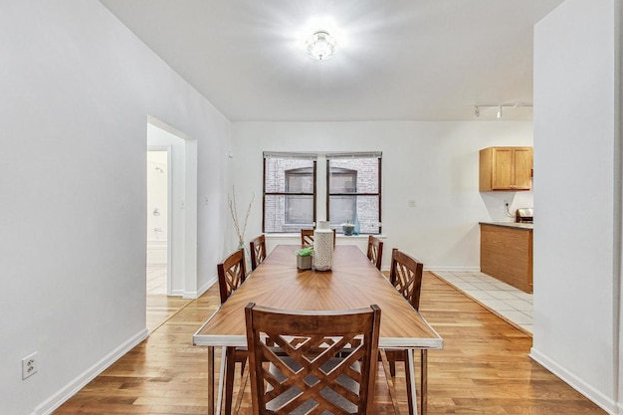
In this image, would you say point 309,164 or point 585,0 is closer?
point 585,0

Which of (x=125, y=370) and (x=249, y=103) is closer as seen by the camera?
(x=125, y=370)

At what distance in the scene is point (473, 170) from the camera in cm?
502

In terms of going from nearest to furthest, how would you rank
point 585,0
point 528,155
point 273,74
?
1. point 585,0
2. point 273,74
3. point 528,155

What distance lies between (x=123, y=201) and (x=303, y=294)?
1704 mm

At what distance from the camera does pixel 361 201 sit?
520 cm

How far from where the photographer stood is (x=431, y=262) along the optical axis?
5062mm

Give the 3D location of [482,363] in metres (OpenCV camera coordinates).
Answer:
(1.28, 1.17, 2.24)

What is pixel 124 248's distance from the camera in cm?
235

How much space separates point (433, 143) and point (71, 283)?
5026 millimetres

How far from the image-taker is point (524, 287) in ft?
12.9

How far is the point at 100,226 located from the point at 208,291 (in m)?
2.14

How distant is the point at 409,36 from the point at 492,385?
2611mm

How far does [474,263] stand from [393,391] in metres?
3.98

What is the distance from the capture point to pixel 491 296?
3775 millimetres

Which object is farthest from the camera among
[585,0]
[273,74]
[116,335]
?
[273,74]

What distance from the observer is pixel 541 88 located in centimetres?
224

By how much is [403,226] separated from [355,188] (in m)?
1.04

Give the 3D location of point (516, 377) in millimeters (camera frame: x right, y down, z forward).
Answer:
(1416, 1178, 2070)

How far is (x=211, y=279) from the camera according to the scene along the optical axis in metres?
4.24

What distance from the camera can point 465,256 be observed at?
5069 mm

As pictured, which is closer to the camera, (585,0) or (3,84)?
(3,84)

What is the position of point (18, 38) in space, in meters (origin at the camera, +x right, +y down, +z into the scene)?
(-1.47, -0.85, 1.49)
